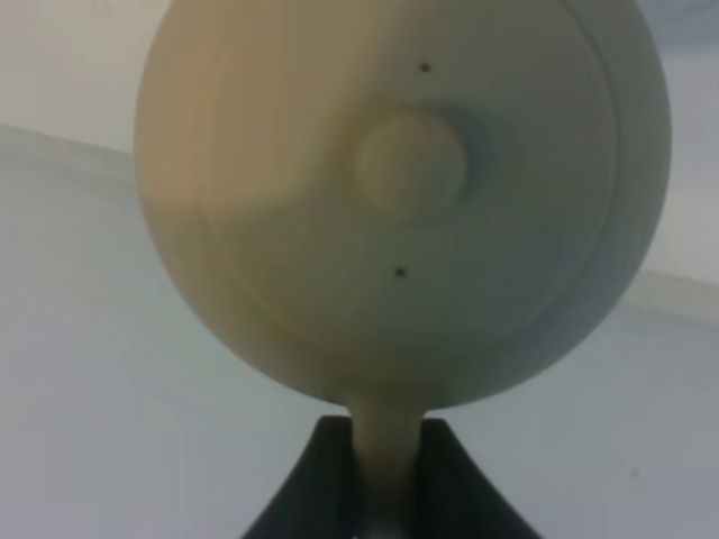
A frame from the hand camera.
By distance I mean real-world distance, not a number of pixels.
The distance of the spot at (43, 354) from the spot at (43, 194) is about 0.116 m.
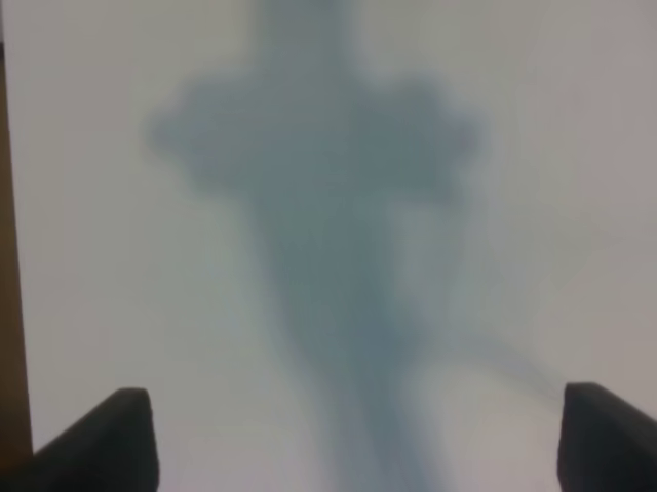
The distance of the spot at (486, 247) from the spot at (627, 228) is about 0.079 m.
